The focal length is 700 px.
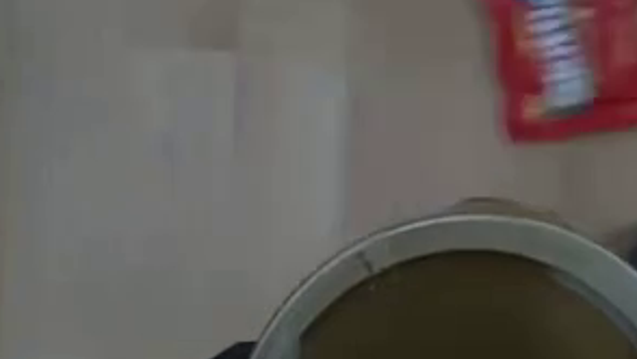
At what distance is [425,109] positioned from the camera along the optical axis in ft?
0.944

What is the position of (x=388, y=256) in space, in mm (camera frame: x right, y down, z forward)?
(8, 9, 82)

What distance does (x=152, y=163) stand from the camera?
28.6 cm

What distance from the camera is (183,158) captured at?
287 mm

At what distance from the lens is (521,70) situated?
0.280 m

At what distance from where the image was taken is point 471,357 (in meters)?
0.080

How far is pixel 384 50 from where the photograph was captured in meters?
0.291

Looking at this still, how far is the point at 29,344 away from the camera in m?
0.278

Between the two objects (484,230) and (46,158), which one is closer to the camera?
(484,230)

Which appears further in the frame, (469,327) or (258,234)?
(258,234)

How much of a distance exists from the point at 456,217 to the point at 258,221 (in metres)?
0.205

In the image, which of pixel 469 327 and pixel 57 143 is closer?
pixel 469 327

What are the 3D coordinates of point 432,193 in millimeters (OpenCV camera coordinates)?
(46, 6, 284)

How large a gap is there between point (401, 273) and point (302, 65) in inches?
8.52

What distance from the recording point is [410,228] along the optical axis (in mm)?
82

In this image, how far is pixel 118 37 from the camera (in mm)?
293

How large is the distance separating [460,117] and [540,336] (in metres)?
0.215

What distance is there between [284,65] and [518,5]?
9.6cm

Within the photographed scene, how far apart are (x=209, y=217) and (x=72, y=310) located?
0.063m

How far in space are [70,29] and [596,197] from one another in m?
0.221

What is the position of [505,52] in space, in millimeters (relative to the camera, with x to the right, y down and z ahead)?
(76, -51, 283)
